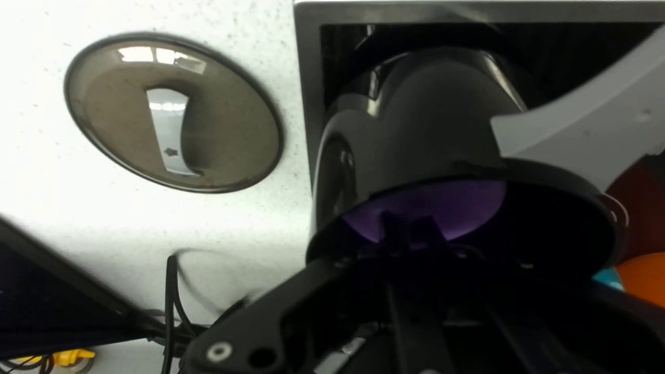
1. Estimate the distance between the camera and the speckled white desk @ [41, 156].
about 9.4 inches
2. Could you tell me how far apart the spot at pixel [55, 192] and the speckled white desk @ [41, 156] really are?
about 1.6 inches
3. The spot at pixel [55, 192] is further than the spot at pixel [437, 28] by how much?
about 4.4 inches
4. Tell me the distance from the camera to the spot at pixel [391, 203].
about 6.2 inches
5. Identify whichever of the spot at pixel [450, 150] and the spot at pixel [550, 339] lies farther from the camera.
the spot at pixel [450, 150]
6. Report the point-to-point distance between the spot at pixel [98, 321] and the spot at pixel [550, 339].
about 18.5 inches
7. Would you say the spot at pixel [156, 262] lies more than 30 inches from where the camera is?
nope
